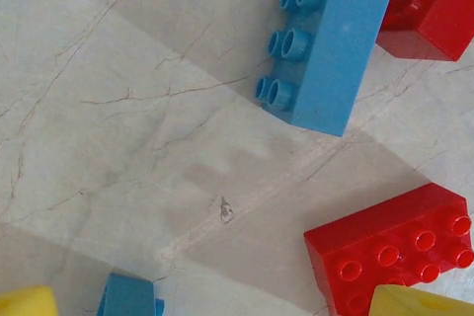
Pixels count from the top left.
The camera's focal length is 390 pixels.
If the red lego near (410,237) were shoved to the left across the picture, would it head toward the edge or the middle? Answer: the middle
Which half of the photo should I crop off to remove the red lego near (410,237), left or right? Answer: right
